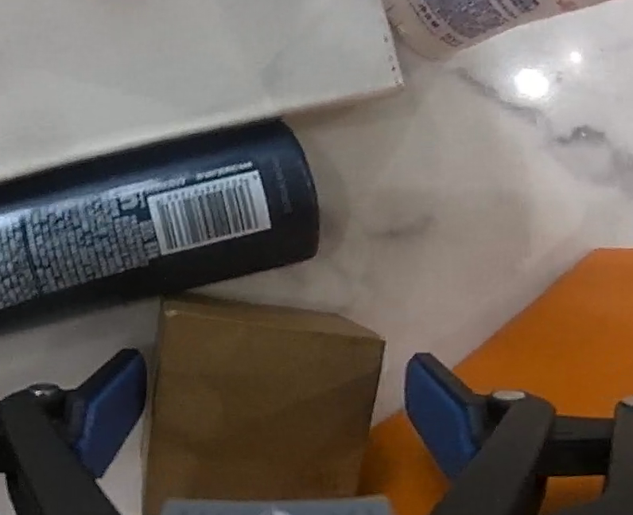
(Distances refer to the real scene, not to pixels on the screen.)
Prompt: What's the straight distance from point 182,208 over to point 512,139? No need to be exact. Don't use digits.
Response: thirteen centimetres

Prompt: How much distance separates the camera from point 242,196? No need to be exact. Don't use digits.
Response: fifteen centimetres

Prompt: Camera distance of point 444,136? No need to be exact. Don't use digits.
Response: twenty centimetres

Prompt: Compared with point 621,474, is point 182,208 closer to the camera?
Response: nope

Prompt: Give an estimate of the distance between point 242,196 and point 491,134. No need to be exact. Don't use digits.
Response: ten centimetres

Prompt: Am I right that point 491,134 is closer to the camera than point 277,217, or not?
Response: nope

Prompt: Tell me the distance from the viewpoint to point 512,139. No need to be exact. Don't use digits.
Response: twenty-one centimetres

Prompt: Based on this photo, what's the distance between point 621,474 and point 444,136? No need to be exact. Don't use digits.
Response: fifteen centimetres

